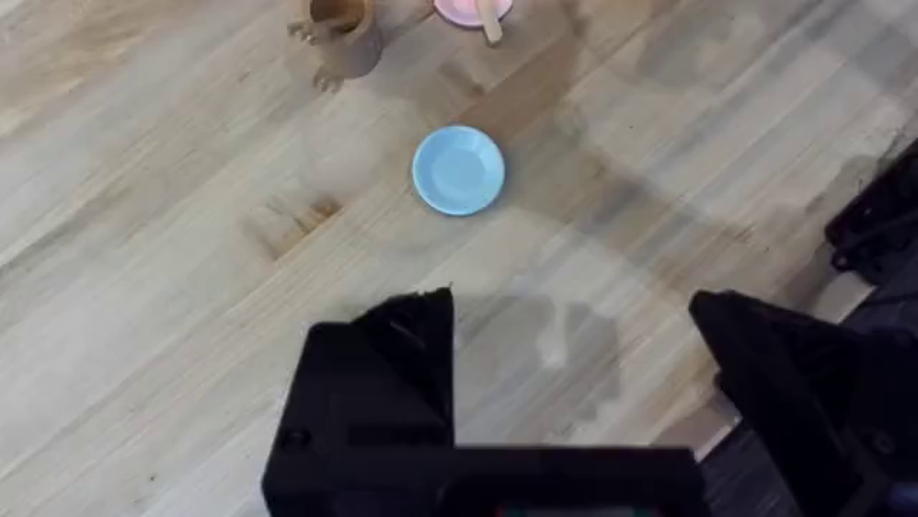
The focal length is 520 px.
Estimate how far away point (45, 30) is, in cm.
45.2
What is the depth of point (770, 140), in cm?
48.1
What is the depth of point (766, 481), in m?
1.205
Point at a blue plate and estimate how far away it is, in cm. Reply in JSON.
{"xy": [456, 167], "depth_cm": 45.4}
